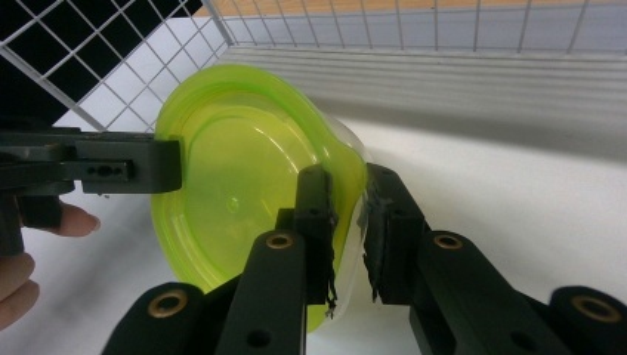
Prompt: Please tell me the depth of point (510, 42) as seen from the camera. (Unit: inches) No need to be exact. Just the number.
Response: 8

Prompt: Say the depth of point (479, 34). (Unit: inches) No need to be exact. Just the number.
Response: 9

Prompt: distance from camera to point (221, 88), in inches? No need to be exact. Just the number.
Response: 5

Prompt: Depth to point (308, 85), please. (Unit: inches) No need to be exact. Just the number.
Response: 10

Prompt: Find the distance between point (395, 264) and the camera. (Unit: inches) No need to be exact. Just the number.
Response: 3

Prompt: Is point (573, 166) further away from the camera than point (321, 207)? Yes or no?
Response: yes

